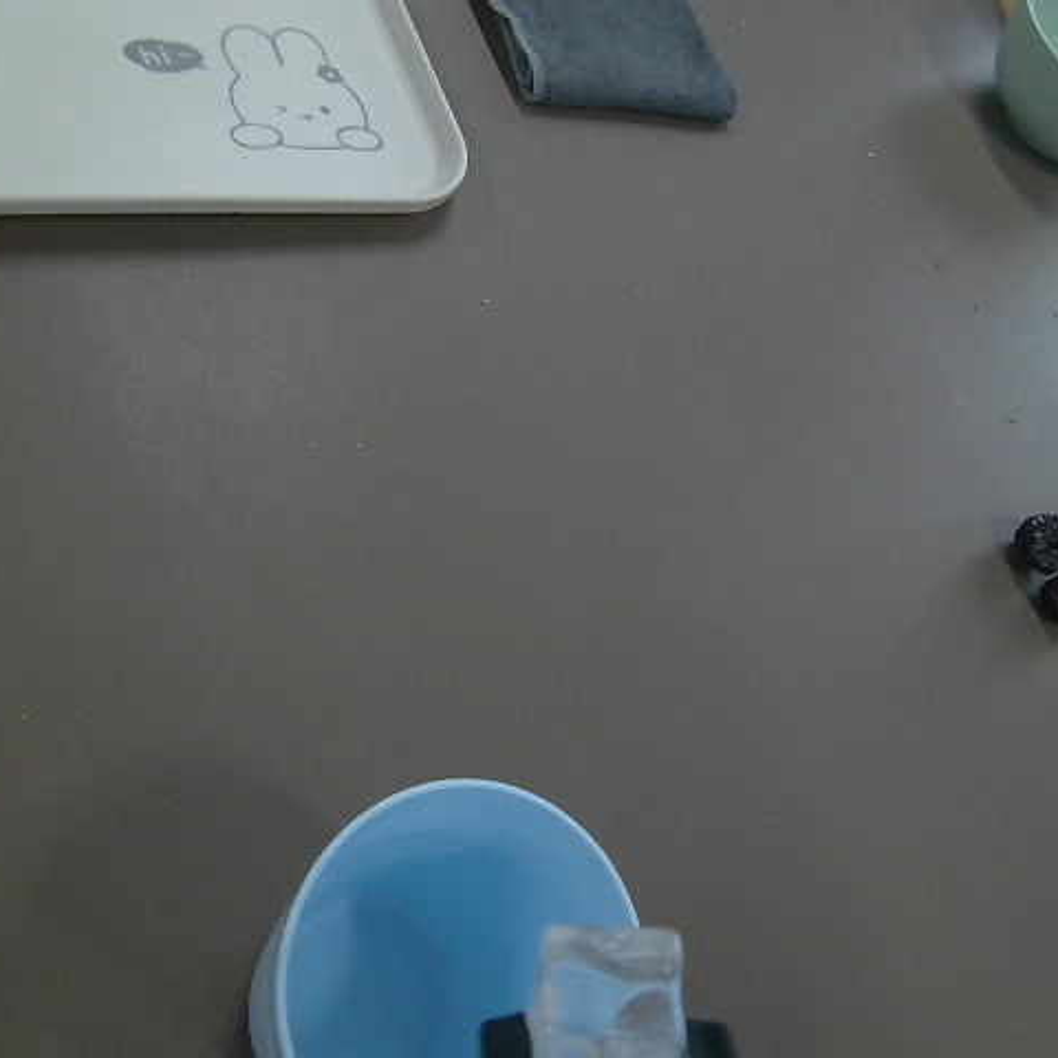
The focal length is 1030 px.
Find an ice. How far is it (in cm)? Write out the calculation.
Location: (609, 981)
Edges: (536, 991), (679, 991)
Span in the image = 679 − 536 = 143 px
True span ≈ 2.2 cm
Distance from the camera = focal length × true span ÷ span in the image = 1030 × 2.2 ÷ 143 = 15.8 cm
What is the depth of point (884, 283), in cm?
50.9
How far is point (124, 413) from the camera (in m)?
0.308
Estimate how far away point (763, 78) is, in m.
0.546
